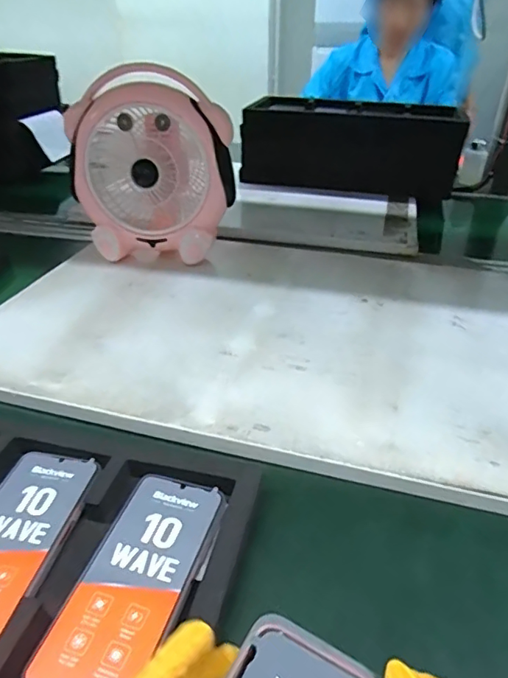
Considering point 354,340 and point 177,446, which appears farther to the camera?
point 354,340

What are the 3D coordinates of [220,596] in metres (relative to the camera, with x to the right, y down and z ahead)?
(-0.023, 0.180, 0.351)

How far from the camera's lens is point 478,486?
0.43m

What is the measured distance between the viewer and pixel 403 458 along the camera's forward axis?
1.514 feet

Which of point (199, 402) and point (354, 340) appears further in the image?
point (354, 340)

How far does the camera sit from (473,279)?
76.8 centimetres

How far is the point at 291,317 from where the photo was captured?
0.67 m

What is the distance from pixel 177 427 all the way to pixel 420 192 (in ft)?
2.90

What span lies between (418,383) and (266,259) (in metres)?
0.37

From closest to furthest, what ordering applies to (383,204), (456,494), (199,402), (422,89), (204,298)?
(456,494) < (199,402) < (204,298) < (383,204) < (422,89)

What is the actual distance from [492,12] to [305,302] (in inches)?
64.43

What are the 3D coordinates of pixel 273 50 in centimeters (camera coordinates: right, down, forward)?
(9.1, -134.6, 234.6)

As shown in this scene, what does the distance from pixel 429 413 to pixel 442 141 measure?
76.9 centimetres

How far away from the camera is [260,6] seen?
2.21 meters

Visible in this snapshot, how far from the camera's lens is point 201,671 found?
0.873 feet

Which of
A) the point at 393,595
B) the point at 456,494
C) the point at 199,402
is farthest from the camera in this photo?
the point at 199,402

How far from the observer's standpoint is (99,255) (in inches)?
32.40

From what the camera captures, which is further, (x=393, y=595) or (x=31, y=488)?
(x=31, y=488)

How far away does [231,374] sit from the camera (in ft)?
1.86

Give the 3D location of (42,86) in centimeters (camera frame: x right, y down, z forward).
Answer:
(-53.7, -64.0, 127.5)

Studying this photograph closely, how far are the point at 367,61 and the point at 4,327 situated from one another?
4.423 feet

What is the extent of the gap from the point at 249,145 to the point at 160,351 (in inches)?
28.44

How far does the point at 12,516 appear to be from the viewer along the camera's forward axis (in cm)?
41.4
